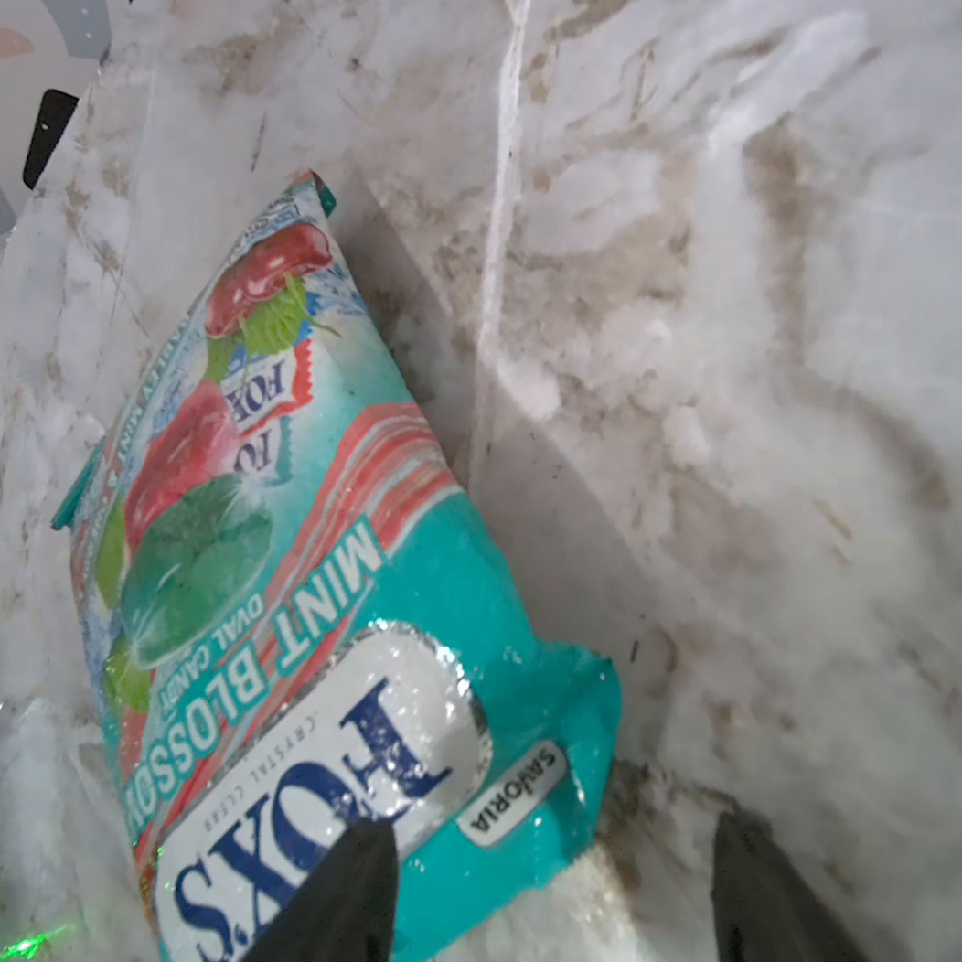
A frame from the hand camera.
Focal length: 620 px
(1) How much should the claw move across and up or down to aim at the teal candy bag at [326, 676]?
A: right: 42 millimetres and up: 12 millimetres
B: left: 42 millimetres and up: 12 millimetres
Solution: B
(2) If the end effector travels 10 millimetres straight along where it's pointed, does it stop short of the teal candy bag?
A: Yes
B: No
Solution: A
